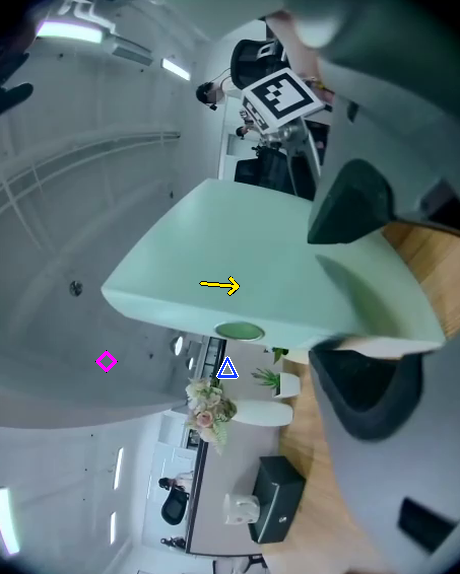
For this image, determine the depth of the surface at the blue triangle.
0.49 m
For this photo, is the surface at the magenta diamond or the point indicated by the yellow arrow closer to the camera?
the point indicated by the yellow arrow
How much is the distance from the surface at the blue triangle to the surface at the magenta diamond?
3.50 m
